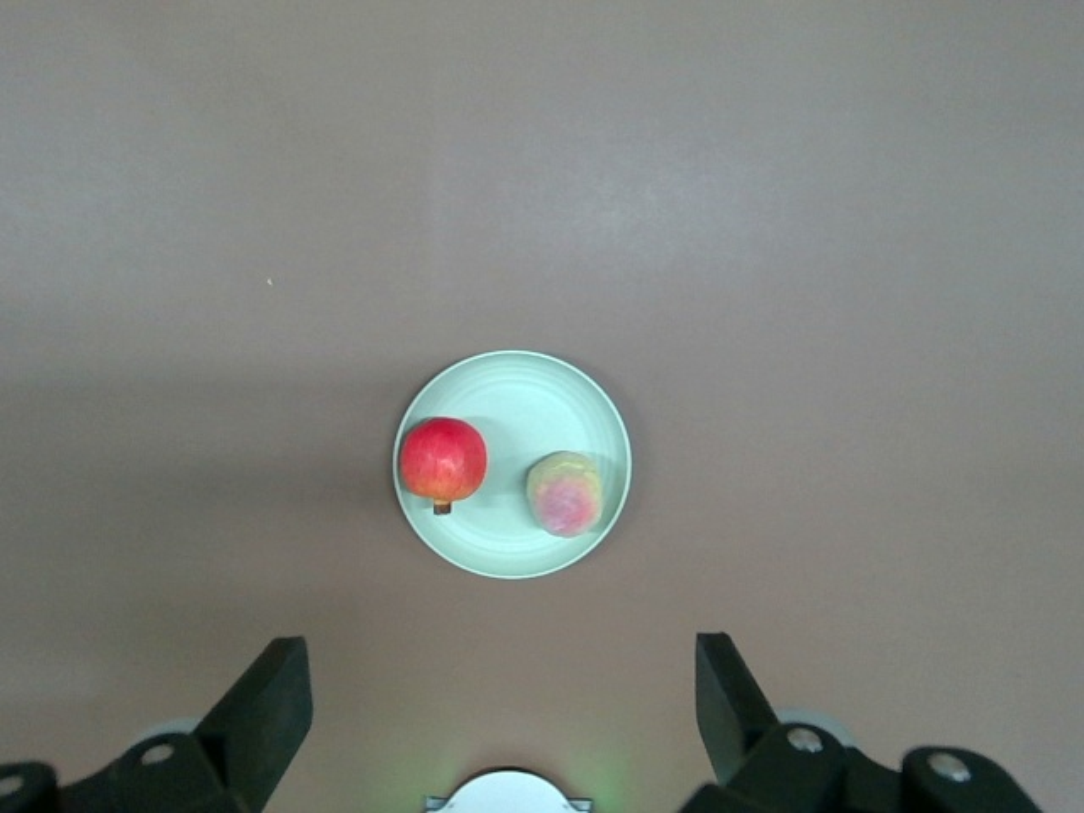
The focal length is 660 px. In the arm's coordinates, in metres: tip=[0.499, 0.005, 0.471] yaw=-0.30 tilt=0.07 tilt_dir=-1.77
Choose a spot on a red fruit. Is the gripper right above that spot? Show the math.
Red fruit: at (442, 456)
Going straight down, the gripper lands at: (526, 381)
Offset right in the picture ≈ -0.073 m
Offset up in the picture ≈ -0.056 m
Picture right, in the arm's axes = (cos(yaw), sin(yaw)) = (cos(-0.30), sin(-0.30)) = (0.955, -0.296)
Picture up, in the arm's axes = (-sin(yaw), cos(yaw)) = (0.296, 0.955)
Move = offset right · picture right + offset up · picture up = -0.073 · (0.955, -0.296) + (-0.056) · (0.296, 0.955) = (-0.086, -0.032) m
Goal = tip + move = (0.499, 0.005) + (-0.086, -0.032) = (0.413, -0.027) m
Distance to move = √((-0.086)² + (-0.032)²) = 0.092 m
Lined up (within 0.02 m)? 0.092 ≥ 0.02, so no
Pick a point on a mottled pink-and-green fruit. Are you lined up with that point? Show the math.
Mottled pink-and-green fruit: at (563, 481)
Going straight down, the gripper lands at: (526, 381)
Offset right in the picture ≈ 0.033 m
Offset up in the picture ≈ -0.083 m
Picture right, in the arm's axes = (cos(yaw), sin(yaw)) = (cos(-0.30), sin(-0.30)) = (0.955, -0.296)
Picture up, in the arm's axes = (-sin(yaw), cos(yaw)) = (0.296, 0.955)
Move = offset right · picture right + offset up · picture up = 0.033 · (0.955, -0.296) + (-0.083) · (0.296, 0.955) = (0.007, -0.089) m
Goal = tip + move = (0.499, 0.005) + (0.007, -0.089) = (0.506, -0.084) m
Distance to move = √(0.007² + (-0.089)²) = 0.089 m
Lined up (within 0.02 m)? 0.089 ≥ 0.02, so no
